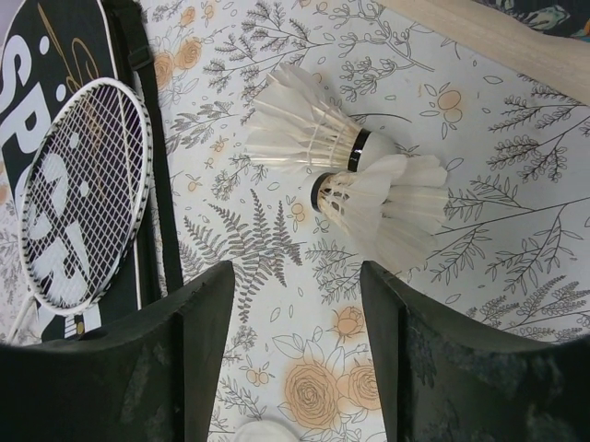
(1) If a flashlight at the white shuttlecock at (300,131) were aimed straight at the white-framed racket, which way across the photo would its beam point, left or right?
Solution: left
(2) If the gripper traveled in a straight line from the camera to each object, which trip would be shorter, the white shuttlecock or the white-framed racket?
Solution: the white shuttlecock
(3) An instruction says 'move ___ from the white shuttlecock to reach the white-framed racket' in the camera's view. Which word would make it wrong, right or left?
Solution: right
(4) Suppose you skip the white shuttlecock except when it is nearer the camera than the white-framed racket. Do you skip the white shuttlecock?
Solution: no
